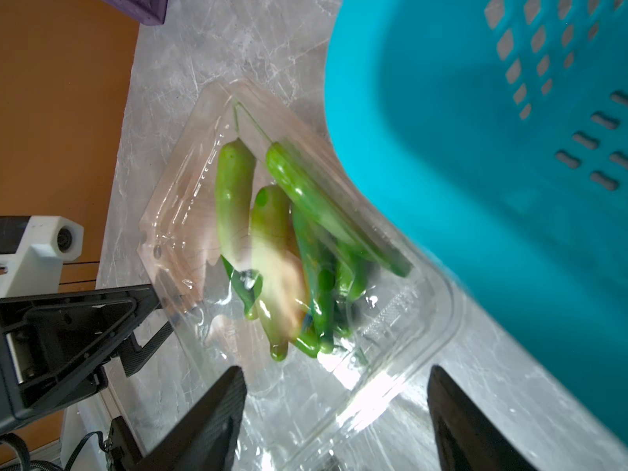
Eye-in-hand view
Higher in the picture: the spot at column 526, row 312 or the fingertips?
The spot at column 526, row 312

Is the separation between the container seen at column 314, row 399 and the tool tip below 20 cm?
Yes

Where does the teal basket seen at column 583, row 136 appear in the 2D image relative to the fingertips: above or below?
Above

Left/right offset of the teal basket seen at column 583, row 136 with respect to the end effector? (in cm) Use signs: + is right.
+10.6

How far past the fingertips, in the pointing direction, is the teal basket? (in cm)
5.6

